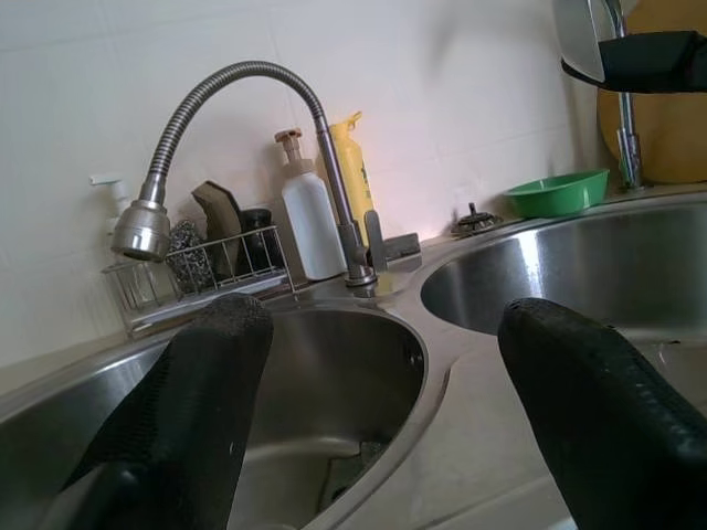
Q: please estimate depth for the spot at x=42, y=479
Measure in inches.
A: The camera is 15.3 inches from the spot at x=42, y=479.
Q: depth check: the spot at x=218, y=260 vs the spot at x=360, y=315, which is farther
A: I'd go with the spot at x=218, y=260.
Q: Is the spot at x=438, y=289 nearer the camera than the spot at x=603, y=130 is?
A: yes
